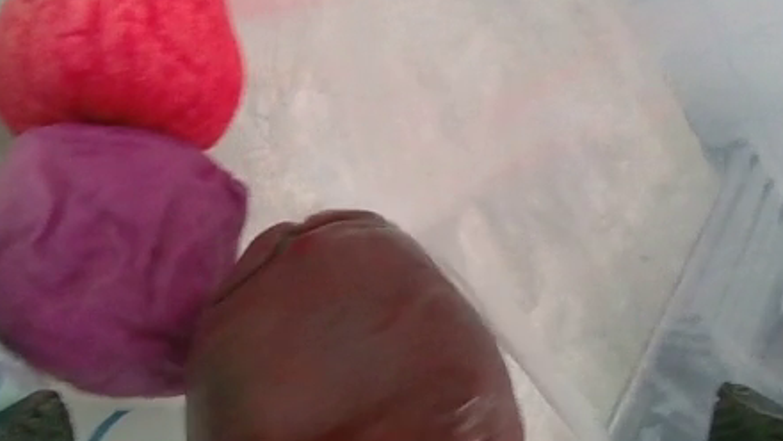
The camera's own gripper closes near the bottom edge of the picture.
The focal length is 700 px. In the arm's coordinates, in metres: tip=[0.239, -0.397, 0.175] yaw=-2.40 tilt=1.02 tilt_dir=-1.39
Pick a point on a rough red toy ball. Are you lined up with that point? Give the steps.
Rough red toy ball: at (111, 32)
Going straight down, the gripper lands at: (195, 426)
Offset right in the picture ≈ -0.017 m
Offset up in the picture ≈ 0.098 m
Picture right, in the arm's axes = (cos(yaw), sin(yaw)) = (cos(-2.40), sin(-2.40)) = (-0.737, -0.675)
Picture up, in the arm's axes = (-sin(yaw), cos(yaw)) = (0.675, -0.737)
Move = offset right * picture right + offset up * picture up = -0.017 * (-0.737, -0.675) + 0.098 * (0.675, -0.737) = (0.079, -0.061) m
New position = tip + move = (0.239, -0.397) + (0.079, -0.061) = (0.318, -0.458) m
Length of the move = sqrt(0.079^2 + (-0.061)^2) = 0.100 m
Lined up (within 0.02 m)? 0.100 >= 0.02, so no
